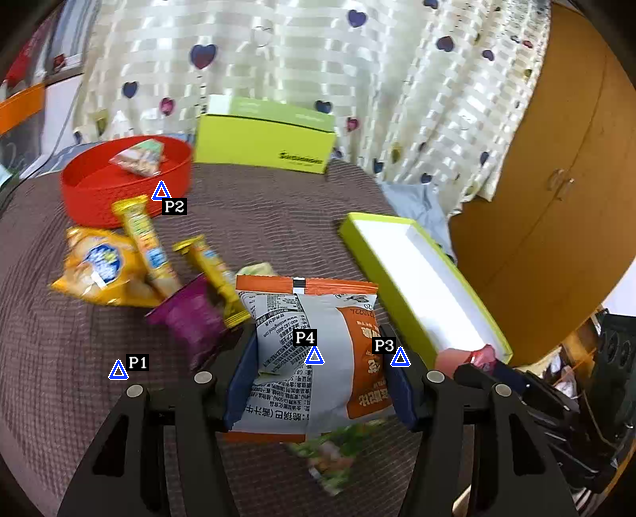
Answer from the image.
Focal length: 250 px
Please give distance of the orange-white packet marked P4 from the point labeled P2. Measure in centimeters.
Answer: 27.0 cm.
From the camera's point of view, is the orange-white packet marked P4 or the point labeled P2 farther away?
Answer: The point labeled P2.
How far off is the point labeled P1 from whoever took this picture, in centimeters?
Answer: 13.3 cm.
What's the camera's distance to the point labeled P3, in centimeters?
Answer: 8.4 cm.
